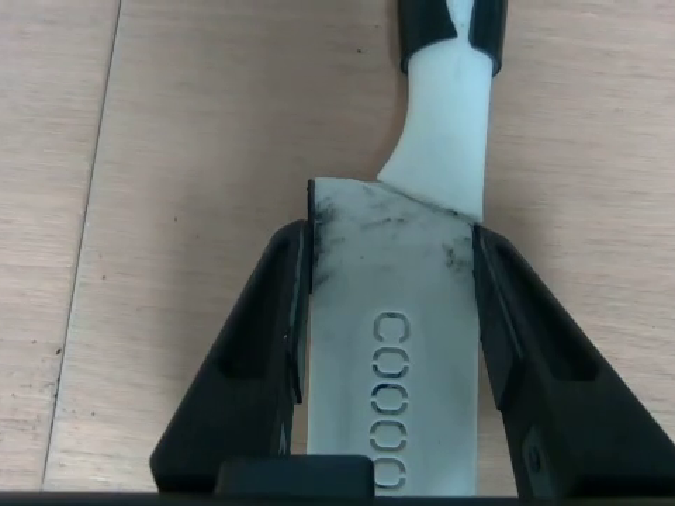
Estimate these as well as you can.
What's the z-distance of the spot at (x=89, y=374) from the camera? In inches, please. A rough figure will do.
5 in
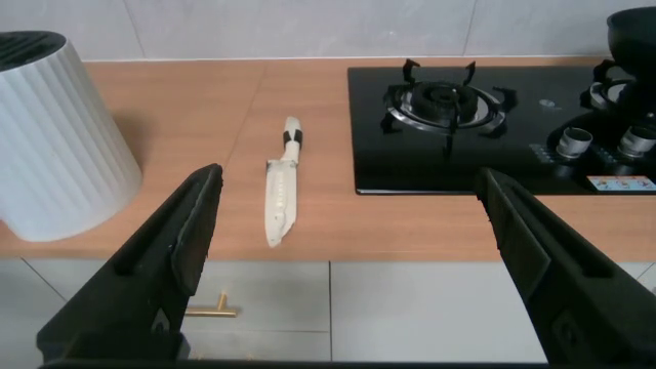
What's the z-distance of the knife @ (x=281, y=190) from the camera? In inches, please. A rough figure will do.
17 in
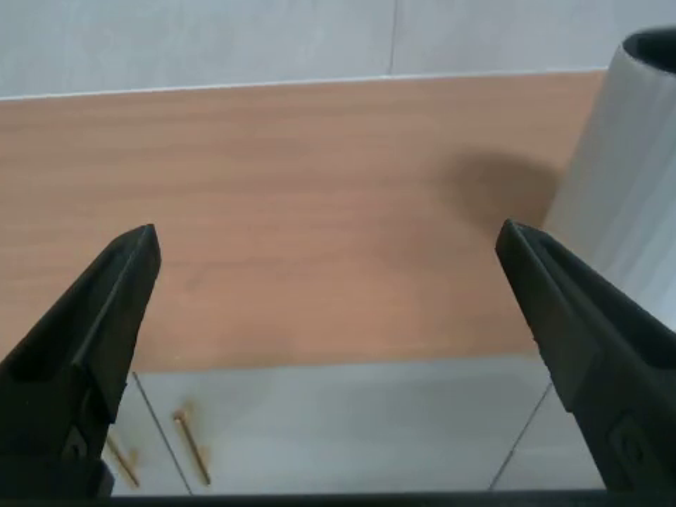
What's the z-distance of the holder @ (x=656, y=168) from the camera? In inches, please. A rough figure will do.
13 in
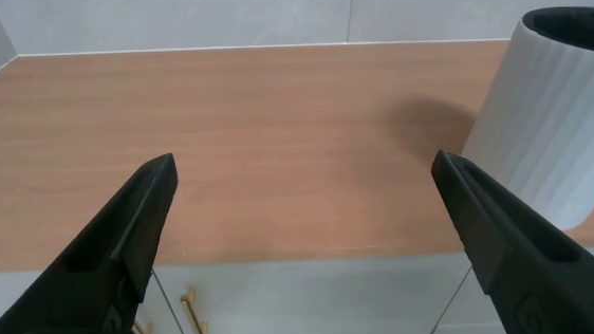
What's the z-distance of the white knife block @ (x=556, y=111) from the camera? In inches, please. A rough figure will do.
12 in
